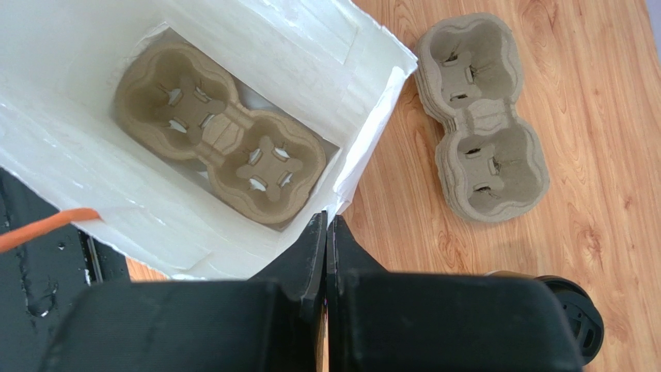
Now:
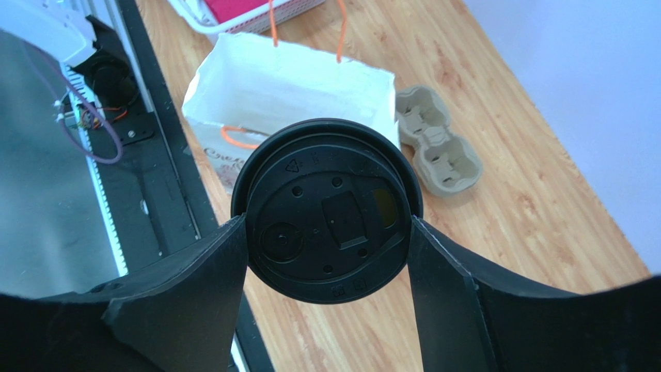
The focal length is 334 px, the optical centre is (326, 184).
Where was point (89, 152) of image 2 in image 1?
out of view
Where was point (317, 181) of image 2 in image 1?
moved
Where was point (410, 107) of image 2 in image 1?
[457, 52]
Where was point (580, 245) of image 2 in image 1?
[647, 317]
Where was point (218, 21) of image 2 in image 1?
out of view
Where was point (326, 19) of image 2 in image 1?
out of view
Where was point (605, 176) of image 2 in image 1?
out of view
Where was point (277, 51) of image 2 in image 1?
out of view
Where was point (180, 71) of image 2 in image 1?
out of view
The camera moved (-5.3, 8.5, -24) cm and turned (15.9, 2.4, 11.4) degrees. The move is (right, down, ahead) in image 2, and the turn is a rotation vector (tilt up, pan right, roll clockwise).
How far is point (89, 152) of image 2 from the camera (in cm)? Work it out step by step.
In image 1: out of view, so can't triangulate
Depth by eye ≈ 57.8 cm
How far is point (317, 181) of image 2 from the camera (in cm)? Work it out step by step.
In image 1: it moved, so can't triangulate
Depth by eye ≈ 13.9 cm
